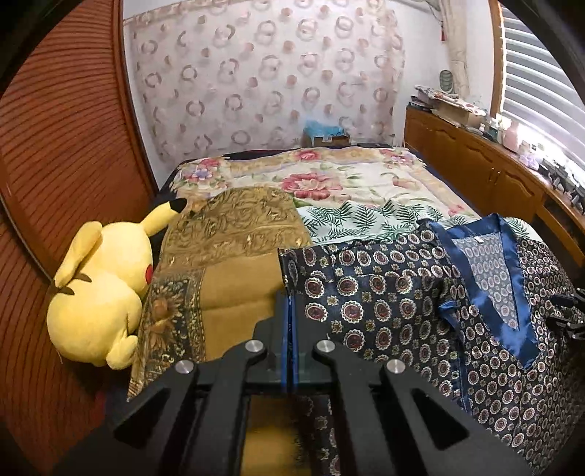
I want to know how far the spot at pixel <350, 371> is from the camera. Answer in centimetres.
6 centimetres

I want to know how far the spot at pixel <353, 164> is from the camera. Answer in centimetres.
111 centimetres

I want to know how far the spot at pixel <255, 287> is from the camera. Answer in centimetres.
16 centimetres

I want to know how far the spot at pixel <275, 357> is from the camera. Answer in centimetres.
7 centimetres

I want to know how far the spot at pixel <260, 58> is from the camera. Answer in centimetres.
129 centimetres

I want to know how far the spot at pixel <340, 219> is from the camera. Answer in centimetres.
69 centimetres

